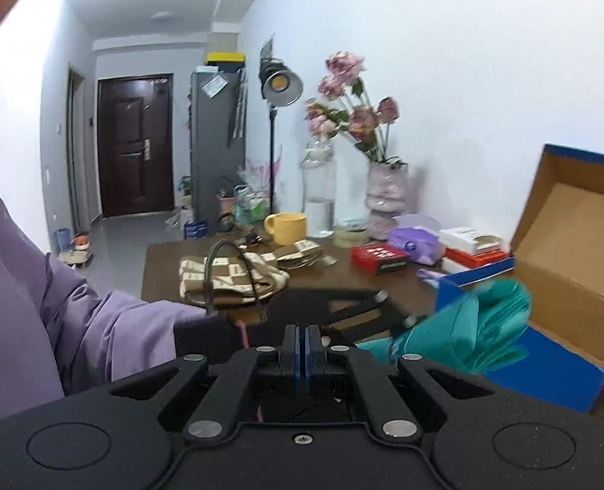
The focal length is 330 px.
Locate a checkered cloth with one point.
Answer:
(231, 275)

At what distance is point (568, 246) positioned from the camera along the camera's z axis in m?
0.45

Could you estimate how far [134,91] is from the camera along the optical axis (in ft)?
12.74

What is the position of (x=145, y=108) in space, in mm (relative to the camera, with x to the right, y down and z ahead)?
(-2191, -1945, 3991)

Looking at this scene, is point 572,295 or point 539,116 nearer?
point 572,295

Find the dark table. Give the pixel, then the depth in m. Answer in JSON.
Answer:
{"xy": [164, 266], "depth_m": 0.787}

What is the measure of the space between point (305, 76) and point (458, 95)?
1.12 m

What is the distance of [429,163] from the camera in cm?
93.3

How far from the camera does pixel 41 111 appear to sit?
2.35 metres

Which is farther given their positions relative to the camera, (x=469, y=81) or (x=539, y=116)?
(x=469, y=81)

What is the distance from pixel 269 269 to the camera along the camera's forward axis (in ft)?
2.18

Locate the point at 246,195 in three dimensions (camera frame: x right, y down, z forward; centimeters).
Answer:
(-40.9, -36.5, 238.1)

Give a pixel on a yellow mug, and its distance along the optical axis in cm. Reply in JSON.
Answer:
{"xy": [286, 228], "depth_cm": 92.2}

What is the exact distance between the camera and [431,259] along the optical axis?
0.78 metres

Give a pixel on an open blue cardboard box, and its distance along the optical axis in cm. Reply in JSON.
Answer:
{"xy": [574, 280], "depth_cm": 41.4}

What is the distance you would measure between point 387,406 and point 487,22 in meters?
0.93

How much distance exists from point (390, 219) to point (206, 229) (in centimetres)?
255.8

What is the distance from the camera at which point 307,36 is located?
1.57 m

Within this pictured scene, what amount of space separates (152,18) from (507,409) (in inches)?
188.96

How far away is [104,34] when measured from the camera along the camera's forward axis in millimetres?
3360

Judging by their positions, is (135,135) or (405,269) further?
(135,135)
